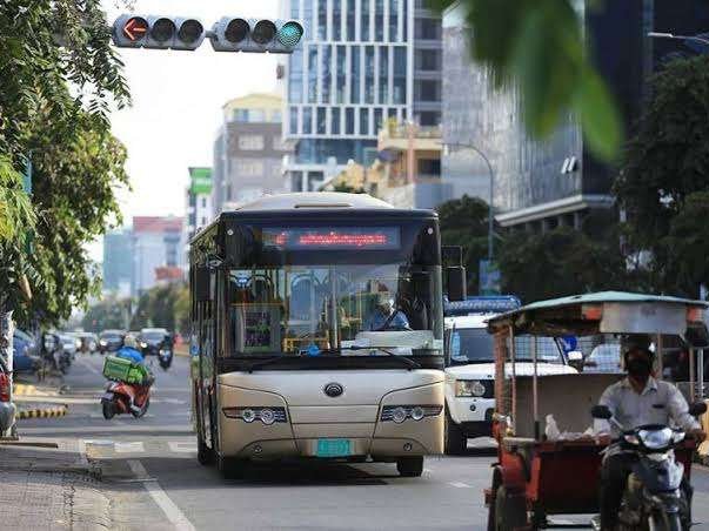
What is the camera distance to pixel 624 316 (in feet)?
33.4

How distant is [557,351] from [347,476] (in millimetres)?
3898

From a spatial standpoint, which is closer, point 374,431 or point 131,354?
point 374,431

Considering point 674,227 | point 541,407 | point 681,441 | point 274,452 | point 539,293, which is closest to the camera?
point 681,441

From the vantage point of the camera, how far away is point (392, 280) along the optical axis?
18.8 meters

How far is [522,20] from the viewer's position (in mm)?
2386

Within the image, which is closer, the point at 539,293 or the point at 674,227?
the point at 674,227

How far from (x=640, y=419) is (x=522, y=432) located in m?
2.14

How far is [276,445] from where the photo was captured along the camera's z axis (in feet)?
59.7

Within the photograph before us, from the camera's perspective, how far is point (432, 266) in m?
18.9

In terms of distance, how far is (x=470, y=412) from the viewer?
23964 mm

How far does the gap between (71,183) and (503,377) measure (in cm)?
2296

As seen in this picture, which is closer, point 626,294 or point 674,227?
point 626,294

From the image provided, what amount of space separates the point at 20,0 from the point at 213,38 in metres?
6.16

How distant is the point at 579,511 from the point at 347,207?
8.91 meters

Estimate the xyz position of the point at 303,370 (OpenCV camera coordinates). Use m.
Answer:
(-0.52, 1.09, 18.28)

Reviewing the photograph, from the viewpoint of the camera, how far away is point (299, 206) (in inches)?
770

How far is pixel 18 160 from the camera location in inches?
602

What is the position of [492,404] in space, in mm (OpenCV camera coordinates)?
(1862, 1886, 23948)

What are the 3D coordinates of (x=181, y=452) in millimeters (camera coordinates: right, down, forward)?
(-2519, 2734, 25805)

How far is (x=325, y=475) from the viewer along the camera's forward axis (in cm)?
2081

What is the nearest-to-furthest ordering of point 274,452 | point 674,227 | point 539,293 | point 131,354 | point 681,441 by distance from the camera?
point 681,441 < point 274,452 < point 131,354 < point 674,227 < point 539,293

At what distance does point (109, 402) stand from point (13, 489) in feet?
67.2
